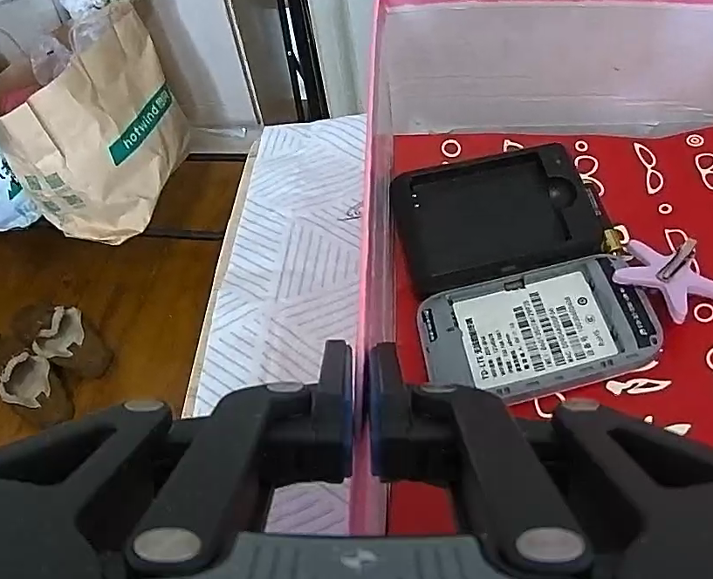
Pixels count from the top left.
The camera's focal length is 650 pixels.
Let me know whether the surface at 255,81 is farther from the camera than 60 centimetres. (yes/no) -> Yes
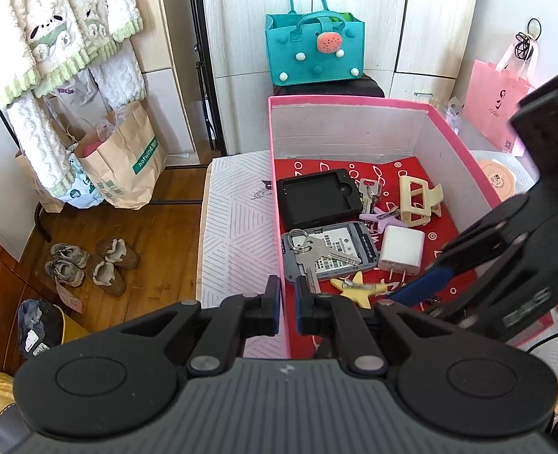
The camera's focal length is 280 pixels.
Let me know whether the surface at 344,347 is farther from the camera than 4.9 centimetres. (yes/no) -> Yes
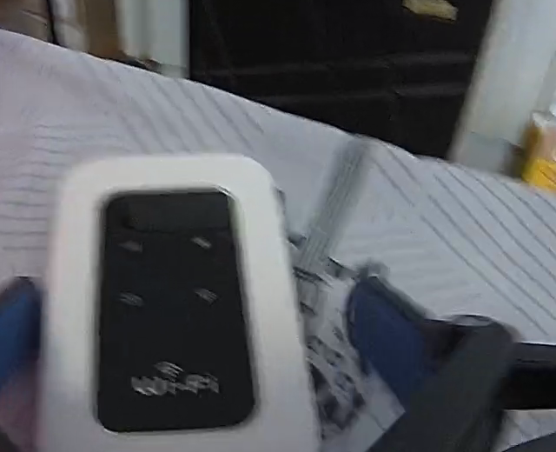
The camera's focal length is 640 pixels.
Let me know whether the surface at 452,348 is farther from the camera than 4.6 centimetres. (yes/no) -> Yes
